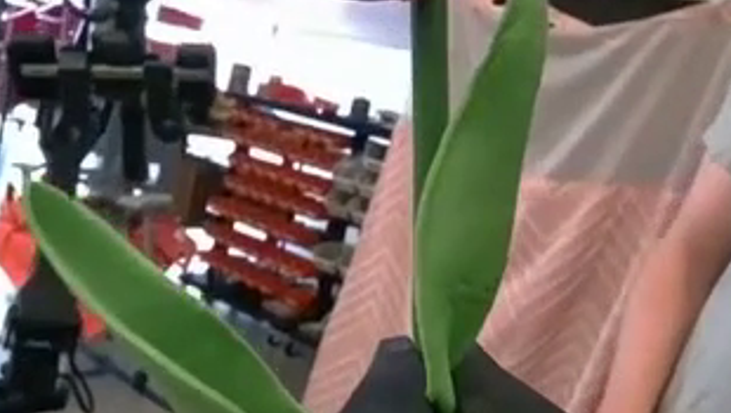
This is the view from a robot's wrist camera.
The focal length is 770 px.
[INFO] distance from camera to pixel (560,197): 1.944 m
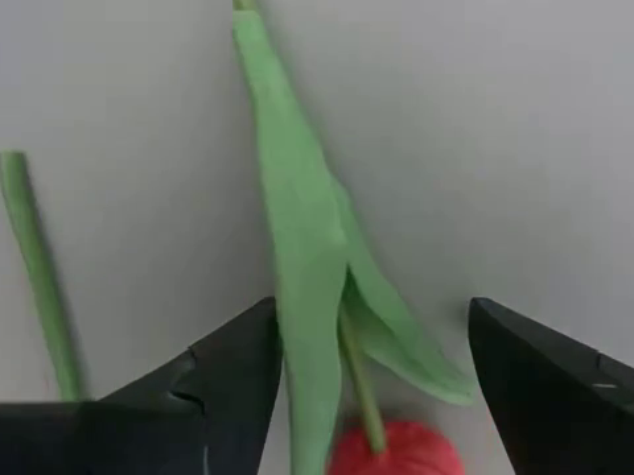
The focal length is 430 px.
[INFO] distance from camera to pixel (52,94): 0.096 m
